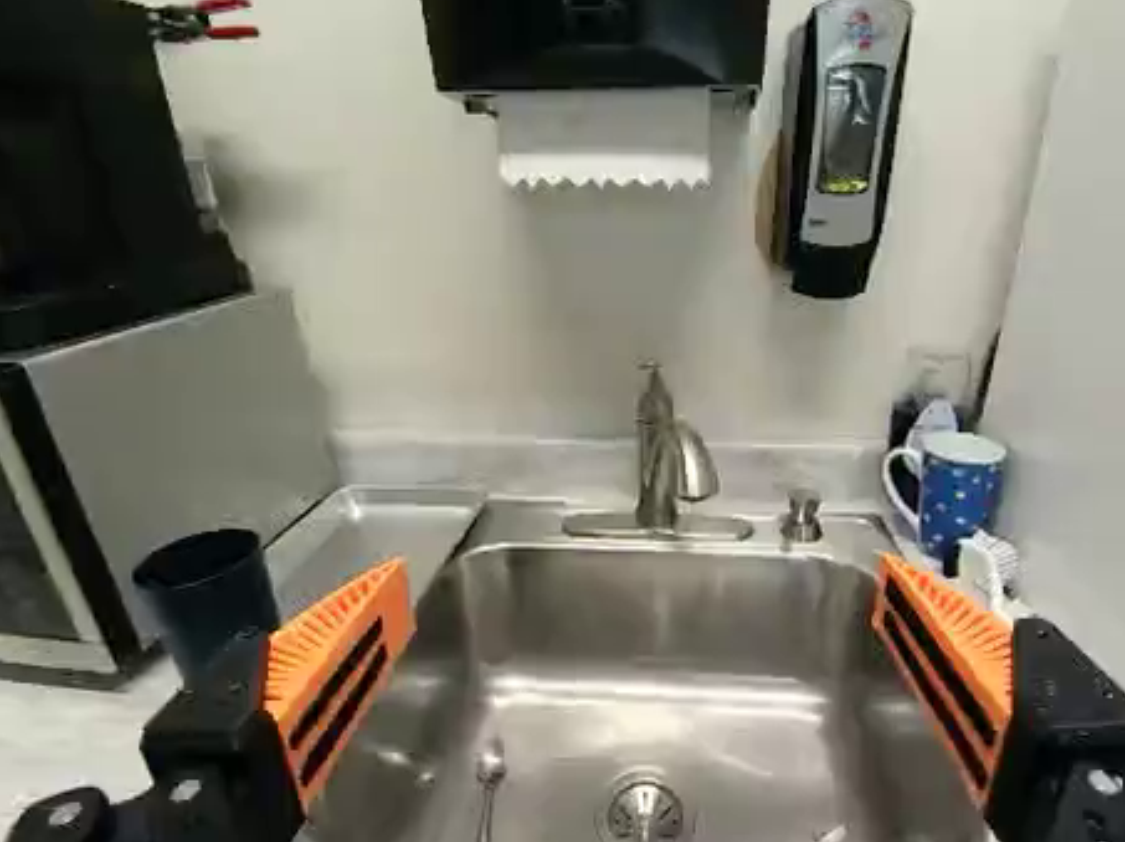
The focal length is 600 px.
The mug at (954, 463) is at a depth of 67.9 cm.
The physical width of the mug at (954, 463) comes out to 14.5 cm.
